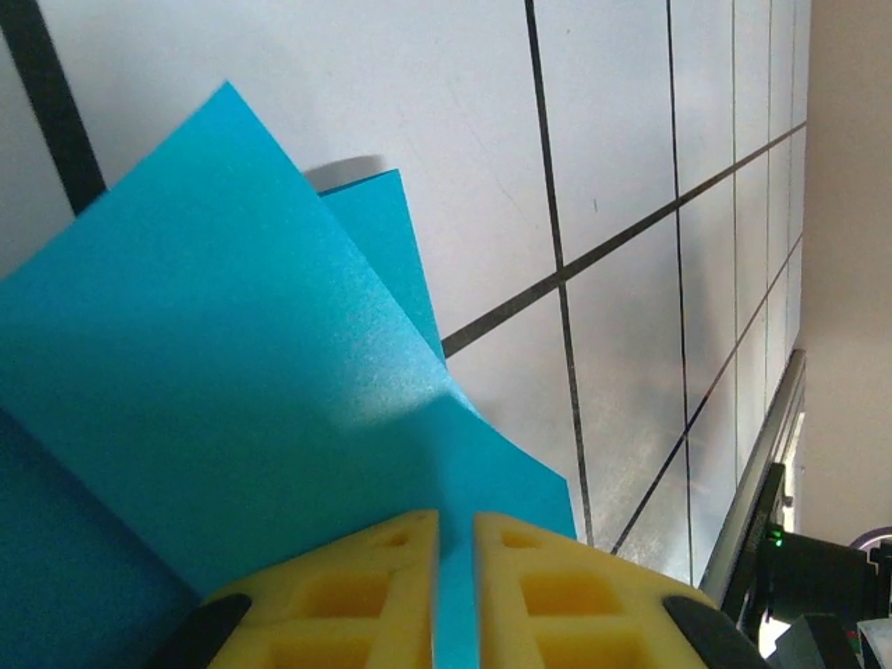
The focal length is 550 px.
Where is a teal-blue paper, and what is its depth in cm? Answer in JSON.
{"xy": [209, 354], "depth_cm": 6.3}
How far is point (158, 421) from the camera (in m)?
0.060
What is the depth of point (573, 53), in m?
0.138
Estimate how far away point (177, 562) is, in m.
0.062
